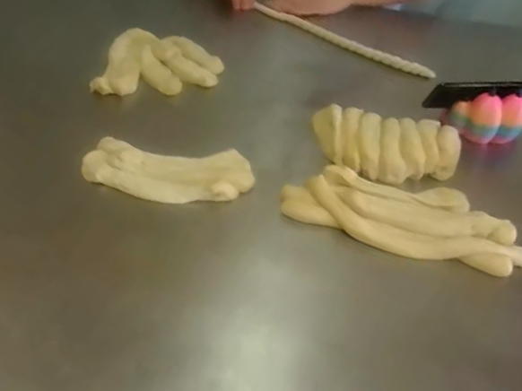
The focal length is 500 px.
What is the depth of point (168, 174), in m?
0.600
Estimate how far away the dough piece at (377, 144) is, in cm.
68.8
